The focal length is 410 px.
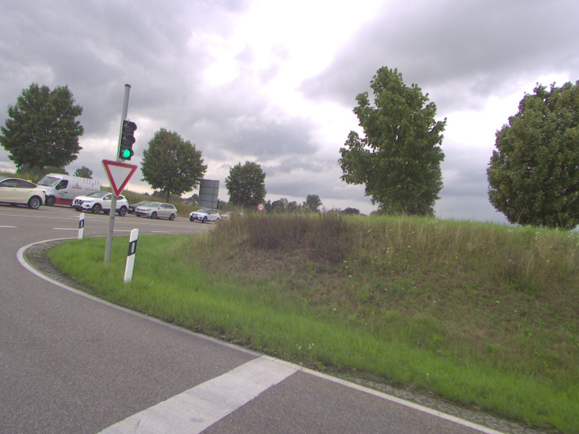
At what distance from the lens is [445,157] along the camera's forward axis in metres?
16.8

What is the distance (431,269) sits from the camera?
8171 mm

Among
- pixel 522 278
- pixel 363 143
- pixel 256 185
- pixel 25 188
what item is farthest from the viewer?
pixel 256 185

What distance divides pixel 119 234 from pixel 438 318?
13661 millimetres

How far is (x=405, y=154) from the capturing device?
1485cm

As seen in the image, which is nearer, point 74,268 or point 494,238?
point 74,268

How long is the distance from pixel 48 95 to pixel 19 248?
37781 mm

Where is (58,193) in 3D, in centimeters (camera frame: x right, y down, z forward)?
(-1705, -165, 2924)

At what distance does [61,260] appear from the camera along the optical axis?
8.09 metres

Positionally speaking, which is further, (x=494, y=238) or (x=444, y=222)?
(x=444, y=222)

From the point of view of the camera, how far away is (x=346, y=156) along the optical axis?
1741 centimetres

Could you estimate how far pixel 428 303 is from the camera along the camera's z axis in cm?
729

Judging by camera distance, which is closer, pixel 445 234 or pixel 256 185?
pixel 445 234

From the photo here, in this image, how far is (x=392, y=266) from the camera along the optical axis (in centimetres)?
839

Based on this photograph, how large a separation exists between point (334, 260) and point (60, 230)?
10887mm

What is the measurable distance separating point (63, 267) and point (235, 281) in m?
3.49

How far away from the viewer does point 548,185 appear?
3193cm

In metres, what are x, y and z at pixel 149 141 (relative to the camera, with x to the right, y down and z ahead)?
(-19.73, -10.17, 56.33)

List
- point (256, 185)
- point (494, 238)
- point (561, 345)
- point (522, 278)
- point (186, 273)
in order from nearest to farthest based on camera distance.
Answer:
point (561, 345)
point (522, 278)
point (494, 238)
point (186, 273)
point (256, 185)

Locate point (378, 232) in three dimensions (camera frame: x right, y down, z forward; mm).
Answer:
(2033, 350, 9450)

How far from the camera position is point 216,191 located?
59281 millimetres

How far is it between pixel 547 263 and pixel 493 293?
43.0 inches

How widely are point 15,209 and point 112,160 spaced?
51.1ft
